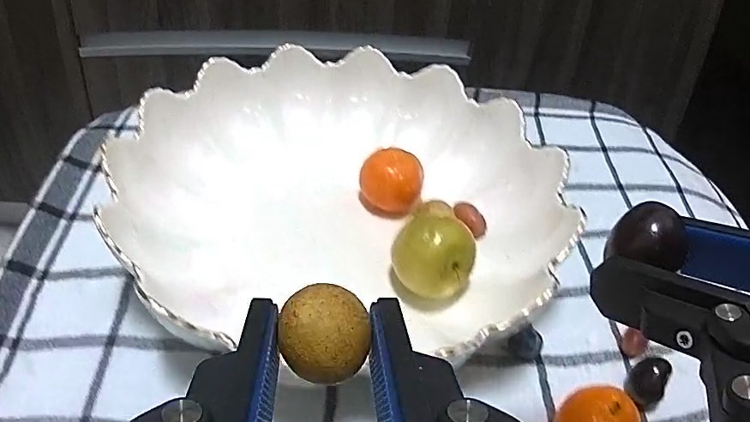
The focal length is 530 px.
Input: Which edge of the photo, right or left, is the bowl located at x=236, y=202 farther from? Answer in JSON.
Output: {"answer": "right"}
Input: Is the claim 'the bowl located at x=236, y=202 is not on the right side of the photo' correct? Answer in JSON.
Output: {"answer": "yes"}
